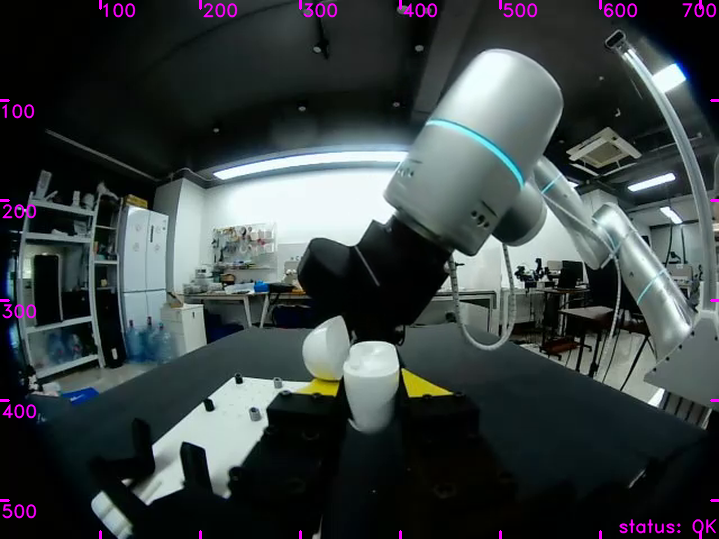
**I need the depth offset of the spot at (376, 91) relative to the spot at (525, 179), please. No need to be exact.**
~2.2 metres

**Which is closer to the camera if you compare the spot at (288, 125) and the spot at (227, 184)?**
the spot at (288, 125)

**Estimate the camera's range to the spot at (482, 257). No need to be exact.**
~3.0 metres

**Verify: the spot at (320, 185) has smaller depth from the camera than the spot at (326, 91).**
no

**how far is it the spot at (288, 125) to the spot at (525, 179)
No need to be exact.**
~3.6 metres

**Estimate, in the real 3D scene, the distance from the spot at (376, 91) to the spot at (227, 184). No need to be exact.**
~2.7 metres

